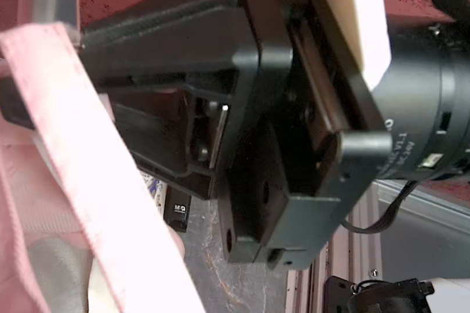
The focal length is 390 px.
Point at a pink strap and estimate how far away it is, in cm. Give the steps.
Position in the image: (93, 164)
Endpoints: (87, 239), (155, 208)
Size in pixels = √((155 − 87)² + (239 − 208)²) = 75 px
Physical size ≈ 1.4 cm
Distance = focal length × physical size ÷ size in pixels = 390 × 1.4 ÷ 75 = 7.3 cm
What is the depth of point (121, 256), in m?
0.073
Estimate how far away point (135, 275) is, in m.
0.073
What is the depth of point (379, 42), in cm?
10.0
